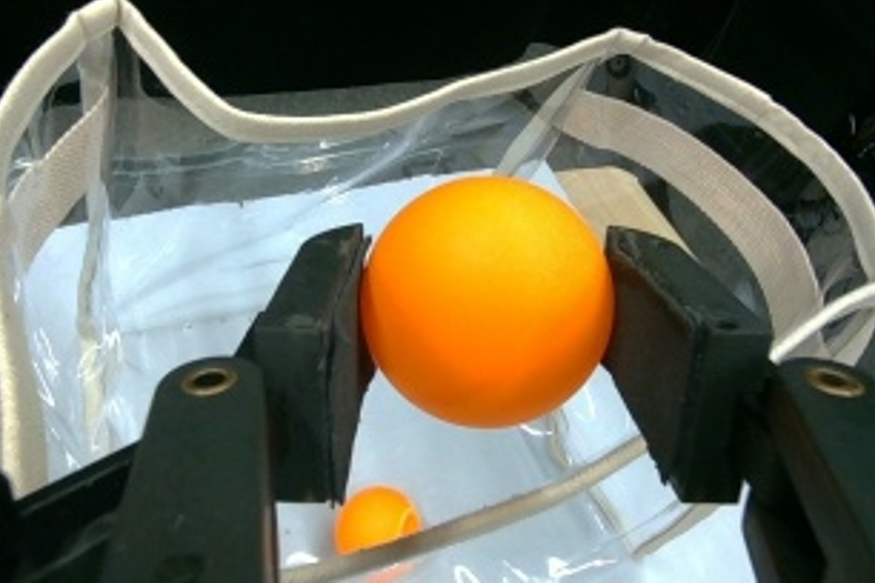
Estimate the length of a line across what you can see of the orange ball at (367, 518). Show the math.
Real span ≈ 3.6 cm
Opposite edges: (336, 529), (412, 504)
Span in pixels = √((412 − 336)² + (529 − 504)²) = 80 px
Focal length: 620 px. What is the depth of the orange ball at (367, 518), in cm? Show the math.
Distance = focal length × real span ÷ span in pixels = 620 × 3.6 ÷ 80 = 27.9 cm
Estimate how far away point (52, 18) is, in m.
0.97
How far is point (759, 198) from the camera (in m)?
0.27
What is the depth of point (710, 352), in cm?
6.9
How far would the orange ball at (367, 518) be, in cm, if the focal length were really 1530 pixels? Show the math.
Distance = focal length × real span ÷ span in pixels = 1530 × 3.6 ÷ 80 = 68.8 cm
